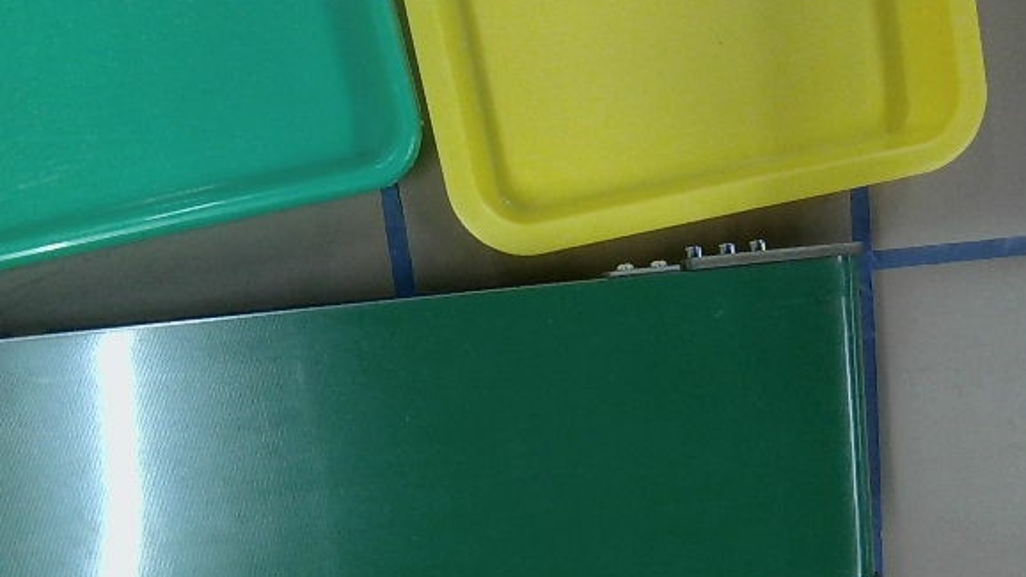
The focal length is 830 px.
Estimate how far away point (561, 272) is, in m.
0.42
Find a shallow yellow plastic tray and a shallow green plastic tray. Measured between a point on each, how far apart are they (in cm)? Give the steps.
Shallow yellow plastic tray: at (606, 105), depth ≈ 40.7 cm
Shallow green plastic tray: at (171, 102), depth ≈ 38.8 cm
Gap across the image ≈ 20.6 cm
Depth gap = 40.7 − 38.8 = 1.9 cm
Straight-line distance = √(gap across the image² + depth gap²) = √(20.6² + 1.9²) = 20.7 cm
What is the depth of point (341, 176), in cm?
37.9
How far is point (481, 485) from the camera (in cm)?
35.9
